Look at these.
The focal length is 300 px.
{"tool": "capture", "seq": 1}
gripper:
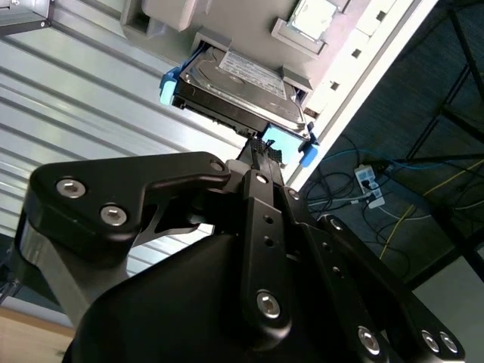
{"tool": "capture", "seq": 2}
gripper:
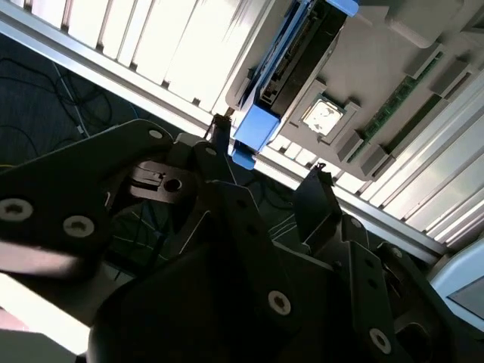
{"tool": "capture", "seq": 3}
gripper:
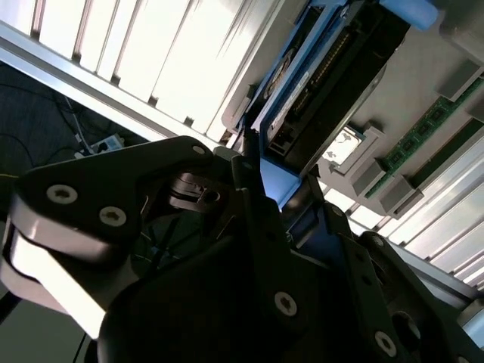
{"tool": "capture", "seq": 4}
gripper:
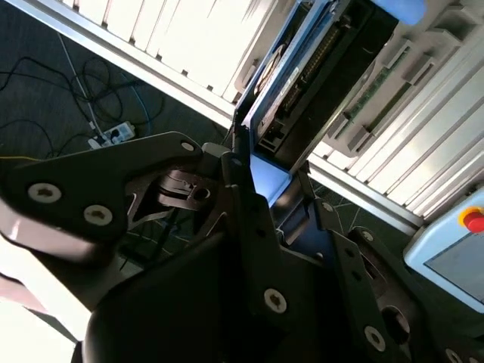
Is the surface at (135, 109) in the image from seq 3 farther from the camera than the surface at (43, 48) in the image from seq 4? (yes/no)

no

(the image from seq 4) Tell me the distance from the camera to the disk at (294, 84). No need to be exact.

13 centimetres

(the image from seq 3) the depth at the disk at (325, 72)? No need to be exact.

12 centimetres

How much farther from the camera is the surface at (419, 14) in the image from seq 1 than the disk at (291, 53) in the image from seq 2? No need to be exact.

13 centimetres

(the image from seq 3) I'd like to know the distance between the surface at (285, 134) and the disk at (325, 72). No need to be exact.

3 centimetres

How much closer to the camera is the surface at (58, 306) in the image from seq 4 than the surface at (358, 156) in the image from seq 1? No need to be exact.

122 centimetres

